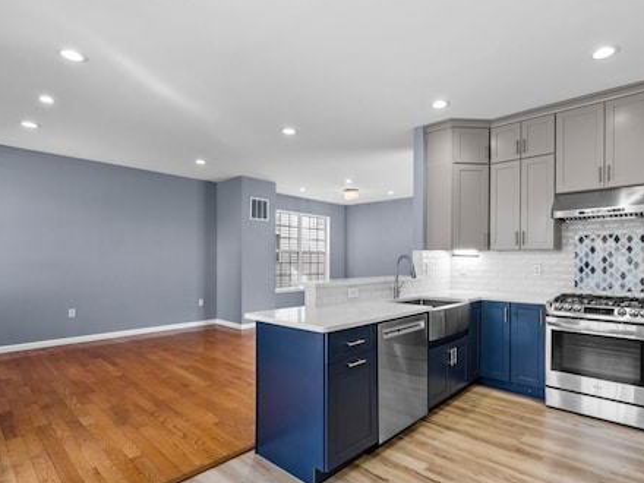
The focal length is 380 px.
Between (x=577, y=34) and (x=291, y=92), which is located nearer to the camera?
(x=577, y=34)

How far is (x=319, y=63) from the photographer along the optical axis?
2871 millimetres

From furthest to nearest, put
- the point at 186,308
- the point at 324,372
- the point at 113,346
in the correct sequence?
the point at 186,308 → the point at 113,346 → the point at 324,372

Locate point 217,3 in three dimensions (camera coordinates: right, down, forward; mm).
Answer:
(-575, -1323, 2246)

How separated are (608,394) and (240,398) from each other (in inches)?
120

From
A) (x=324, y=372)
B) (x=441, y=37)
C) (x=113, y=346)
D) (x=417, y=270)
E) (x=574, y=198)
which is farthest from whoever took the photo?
(x=113, y=346)

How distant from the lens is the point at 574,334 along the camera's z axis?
9.69ft

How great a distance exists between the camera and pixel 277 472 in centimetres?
229

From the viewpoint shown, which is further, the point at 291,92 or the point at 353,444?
the point at 291,92

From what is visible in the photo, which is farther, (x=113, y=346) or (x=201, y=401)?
(x=113, y=346)

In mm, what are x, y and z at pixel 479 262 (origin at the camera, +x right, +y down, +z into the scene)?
(1761, 243, 4129)

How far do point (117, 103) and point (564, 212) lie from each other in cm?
418

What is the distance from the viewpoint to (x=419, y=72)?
2934mm

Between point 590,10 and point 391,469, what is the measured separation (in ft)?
9.59

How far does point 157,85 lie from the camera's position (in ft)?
10.9

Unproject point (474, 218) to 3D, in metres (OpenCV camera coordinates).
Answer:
(1.56, -0.22, 3.79)

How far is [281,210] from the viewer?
8537 mm

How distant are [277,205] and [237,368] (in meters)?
4.60

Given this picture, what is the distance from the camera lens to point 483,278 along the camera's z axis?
4.09 meters

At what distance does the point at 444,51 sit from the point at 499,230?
6.14 feet

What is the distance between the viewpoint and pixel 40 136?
4.87 meters

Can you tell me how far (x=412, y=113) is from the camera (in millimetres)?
3746

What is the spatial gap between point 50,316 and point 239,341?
256 cm
